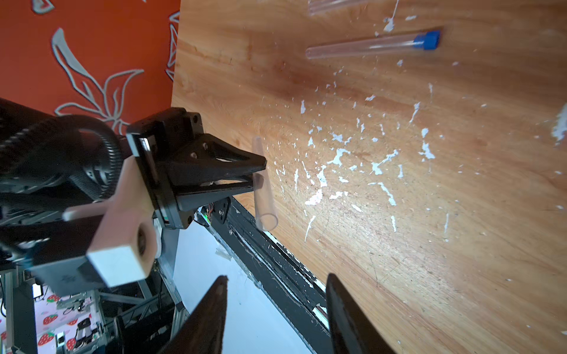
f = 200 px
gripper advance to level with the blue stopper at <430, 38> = 0.175 metres
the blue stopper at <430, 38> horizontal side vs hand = right
